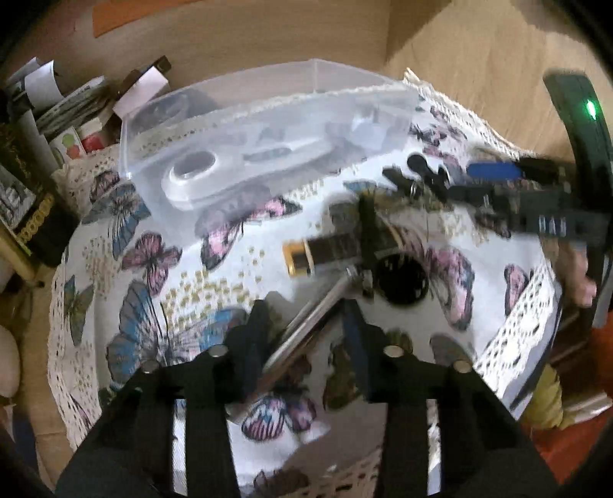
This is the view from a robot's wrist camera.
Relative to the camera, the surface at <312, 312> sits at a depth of 0.12 m.
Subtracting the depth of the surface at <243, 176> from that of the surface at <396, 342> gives -0.03 m.
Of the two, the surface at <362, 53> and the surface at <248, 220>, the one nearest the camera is the surface at <248, 220>.
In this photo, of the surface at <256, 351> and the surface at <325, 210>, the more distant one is the surface at <325, 210>.
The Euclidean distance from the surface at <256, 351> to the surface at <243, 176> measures 0.10 m.
